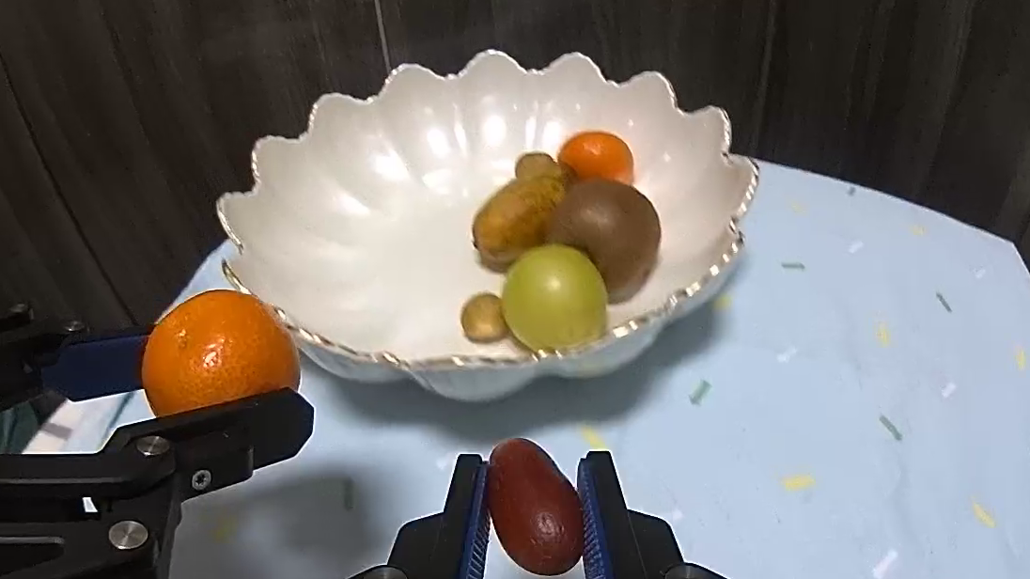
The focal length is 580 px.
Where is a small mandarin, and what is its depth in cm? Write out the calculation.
Position in the image: (596, 155)
Edges: (559, 152), (632, 159)
Size in pixels = sqrt((632 - 559)^2 + (159 - 152)^2) = 73 px
Actual size: about 4.4 cm
Distance = focal length * actual size / size in pixels = 580 * 4.4 / 73 = 35.0 cm
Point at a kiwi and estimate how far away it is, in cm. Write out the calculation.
Position in the image: (609, 226)
Edges: (567, 192), (652, 273)
Size in pixels = sqrt((652 - 567)^2 + (273 - 192)^2) = 117 px
Actual size: about 5.8 cm
Distance = focal length * actual size / size in pixels = 580 * 5.8 / 117 = 28.8 cm
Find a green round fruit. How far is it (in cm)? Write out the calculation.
Position in the image: (553, 298)
Edges: (503, 315), (603, 282)
Size in pixels = sqrt((603 - 503)^2 + (315 - 282)^2) = 105 px
Actual size: about 4.6 cm
Distance = focal length * actual size / size in pixels = 580 * 4.6 / 105 = 25.4 cm
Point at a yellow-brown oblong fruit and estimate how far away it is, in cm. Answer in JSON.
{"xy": [517, 219], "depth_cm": 29.3}
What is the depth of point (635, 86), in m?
0.358
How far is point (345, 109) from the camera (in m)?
0.362
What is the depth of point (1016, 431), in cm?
21.9
